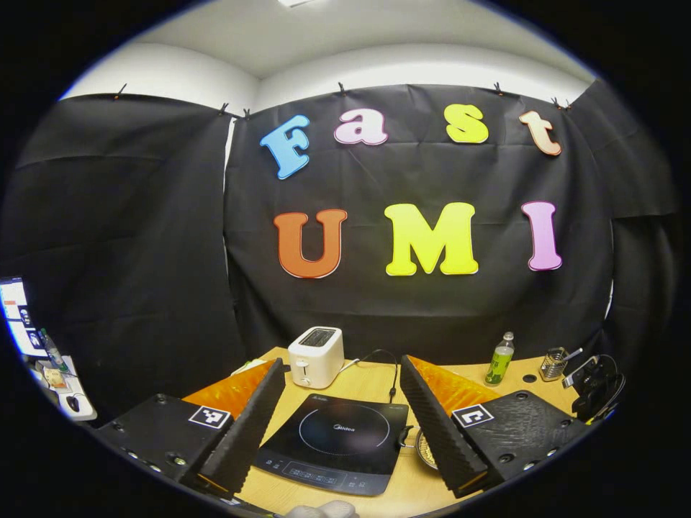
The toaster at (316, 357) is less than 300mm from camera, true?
no

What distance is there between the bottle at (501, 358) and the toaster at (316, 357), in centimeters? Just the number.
50.2

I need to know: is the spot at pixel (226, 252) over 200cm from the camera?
no

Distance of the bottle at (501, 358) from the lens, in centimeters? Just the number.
45.6

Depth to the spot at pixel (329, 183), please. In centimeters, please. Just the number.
86.6

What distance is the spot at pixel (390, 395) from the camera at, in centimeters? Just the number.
52.9

